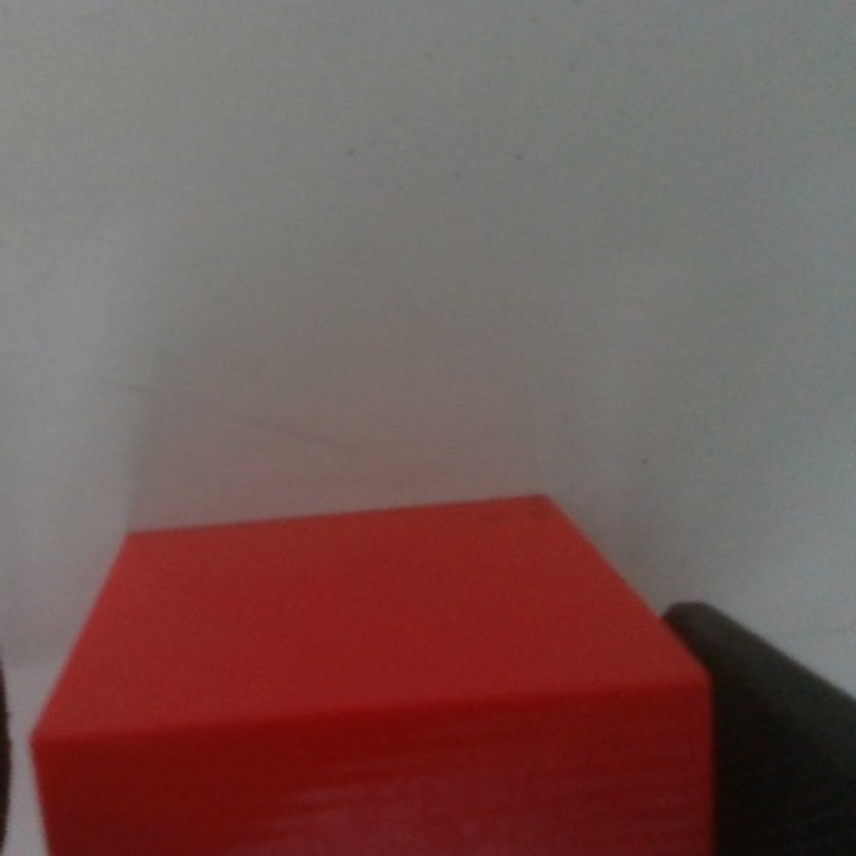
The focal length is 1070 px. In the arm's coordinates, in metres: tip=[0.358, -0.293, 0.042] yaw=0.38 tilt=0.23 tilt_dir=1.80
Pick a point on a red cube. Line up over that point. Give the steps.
Red cube: at (362, 678)
Going straight down, the gripper lands at: (349, 692)
Gap right in the image: about -0.001 m
Gap up in the image: about 0.013 m
Image right, in the arm's axes = (cos(yaw), sin(yaw)) = (cos(0.38), sin(0.38)) = (0.929, 0.371)
Image up, in the arm's axes = (-sin(yaw), cos(yaw)) = (-0.371, 0.929)
Move = gap right * image right + gap up * image up = -0.001 * (0.929, 0.371) + 0.013 * (-0.371, 0.929) = (-0.006, 0.012) m
New position = tip + move = (0.358, -0.293) + (-0.006, 0.012) = (0.352, -0.281) m
Length of the move = sqrt((-0.006)^2 + 0.012^2) = 0.013 m
Lined up before the move (within 0.02 m)? 0.013 < 0.02, so yes
